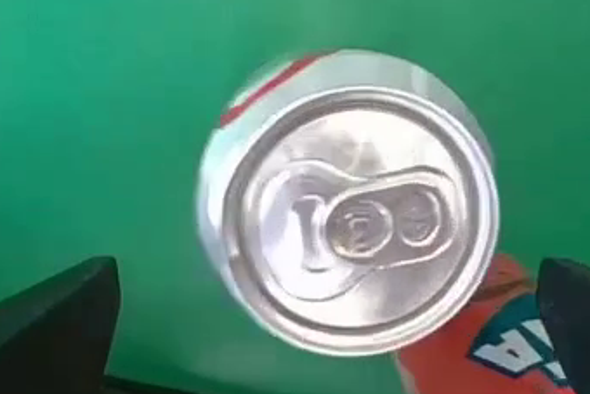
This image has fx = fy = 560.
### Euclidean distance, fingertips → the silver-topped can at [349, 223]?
0.5 inches

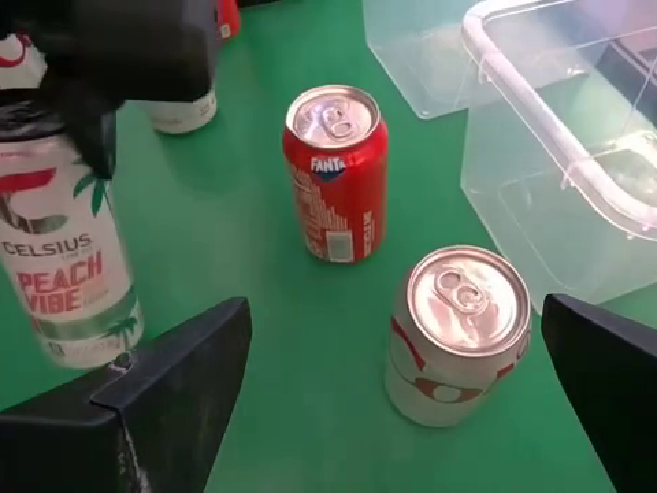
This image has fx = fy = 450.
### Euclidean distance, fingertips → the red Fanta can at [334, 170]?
6.3 inches

